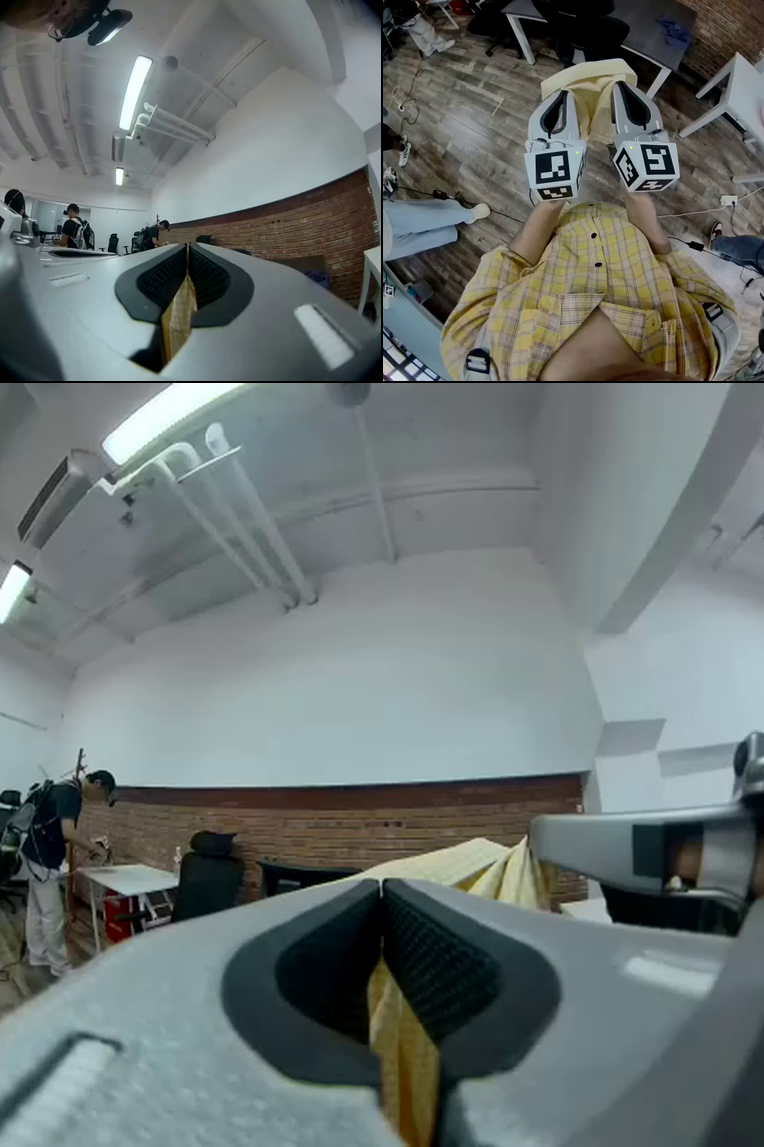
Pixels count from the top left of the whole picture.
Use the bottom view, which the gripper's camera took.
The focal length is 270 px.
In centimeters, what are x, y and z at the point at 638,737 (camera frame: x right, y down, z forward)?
(133.6, -12.8, 110.9)

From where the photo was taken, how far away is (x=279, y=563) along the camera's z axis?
1.643 m

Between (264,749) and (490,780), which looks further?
(264,749)

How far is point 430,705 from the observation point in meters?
1.508

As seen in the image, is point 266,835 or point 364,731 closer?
point 364,731

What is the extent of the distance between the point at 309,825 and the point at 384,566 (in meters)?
1.915

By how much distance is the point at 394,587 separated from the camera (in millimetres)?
1697

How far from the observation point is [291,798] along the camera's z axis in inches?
67.30

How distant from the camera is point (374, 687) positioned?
5.224 feet

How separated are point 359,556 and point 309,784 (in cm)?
169.8

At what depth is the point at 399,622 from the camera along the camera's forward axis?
1637 millimetres

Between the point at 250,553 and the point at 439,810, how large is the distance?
6.447 feet

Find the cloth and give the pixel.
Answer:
(406, 1049)

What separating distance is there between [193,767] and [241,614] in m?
1.289

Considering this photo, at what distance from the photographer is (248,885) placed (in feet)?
5.502

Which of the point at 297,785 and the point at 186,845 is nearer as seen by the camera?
the point at 297,785

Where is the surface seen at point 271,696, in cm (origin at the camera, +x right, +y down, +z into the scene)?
(-73.6, -45.1, 172.8)

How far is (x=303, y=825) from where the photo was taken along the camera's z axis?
1666 millimetres
